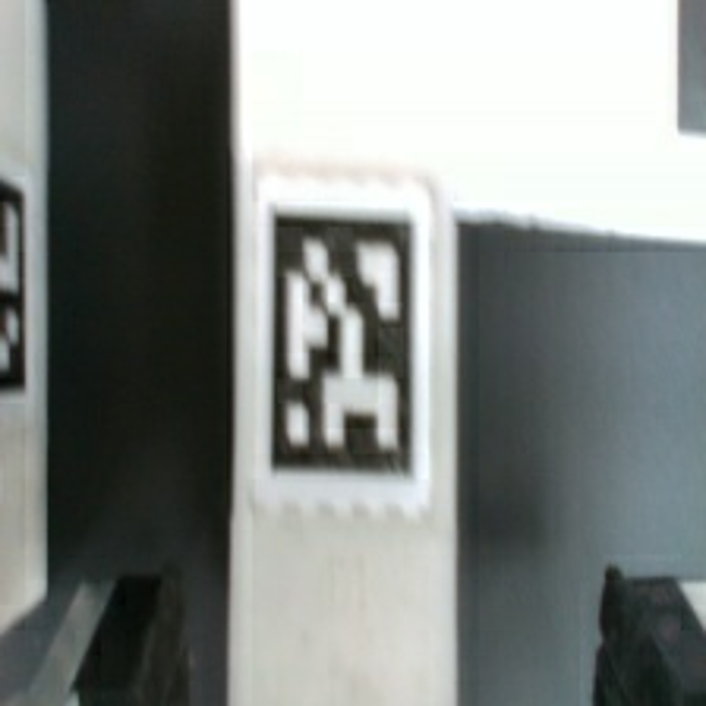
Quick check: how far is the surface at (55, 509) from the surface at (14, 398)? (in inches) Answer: 0.6 inches
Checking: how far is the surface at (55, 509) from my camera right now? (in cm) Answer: 9.6 centimeters
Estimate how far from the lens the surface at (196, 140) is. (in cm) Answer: 9.8 centimeters
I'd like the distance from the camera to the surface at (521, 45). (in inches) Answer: 3.9 inches
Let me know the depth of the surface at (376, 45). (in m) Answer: 0.070 meters
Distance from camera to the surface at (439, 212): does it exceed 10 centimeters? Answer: no
